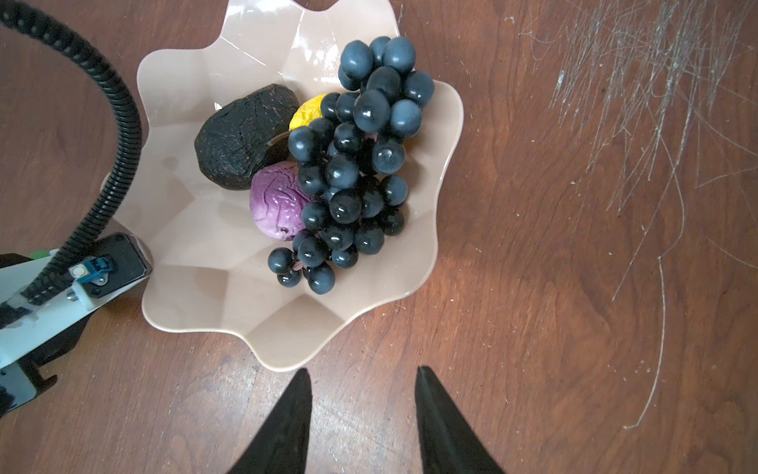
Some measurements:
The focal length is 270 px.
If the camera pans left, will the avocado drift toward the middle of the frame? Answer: yes
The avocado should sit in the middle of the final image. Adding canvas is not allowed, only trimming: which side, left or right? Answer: right
